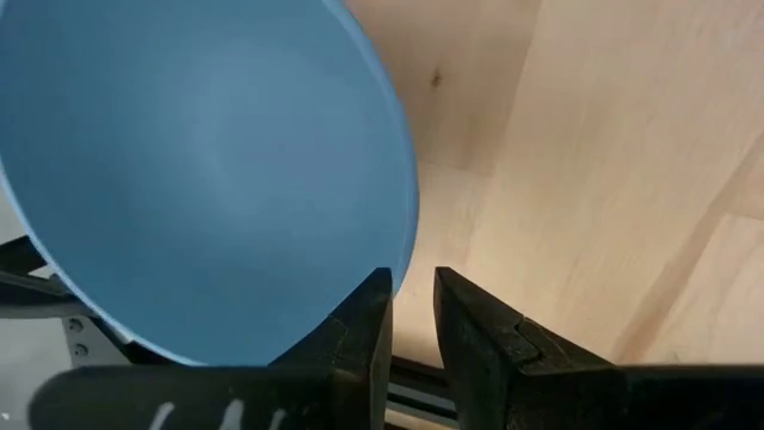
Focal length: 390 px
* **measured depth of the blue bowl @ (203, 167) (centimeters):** 18.3
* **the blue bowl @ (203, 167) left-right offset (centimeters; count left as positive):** 9.7
